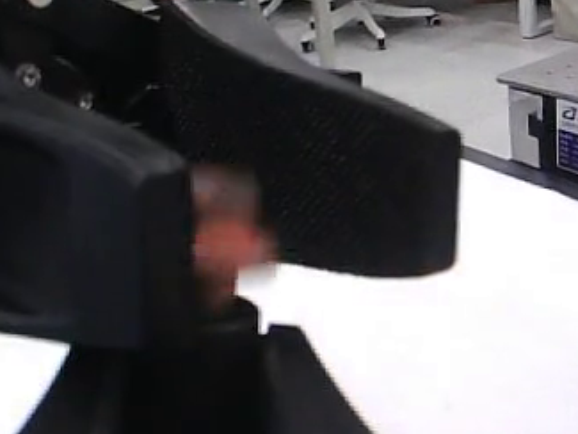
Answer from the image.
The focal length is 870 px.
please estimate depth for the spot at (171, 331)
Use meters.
0.103 m.

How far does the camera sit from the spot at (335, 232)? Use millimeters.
136 mm.

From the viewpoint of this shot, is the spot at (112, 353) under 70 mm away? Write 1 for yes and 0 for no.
0

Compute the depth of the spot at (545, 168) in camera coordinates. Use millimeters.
921 mm.

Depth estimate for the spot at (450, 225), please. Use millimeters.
125 mm.

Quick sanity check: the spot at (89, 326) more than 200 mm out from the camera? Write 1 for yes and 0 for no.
0

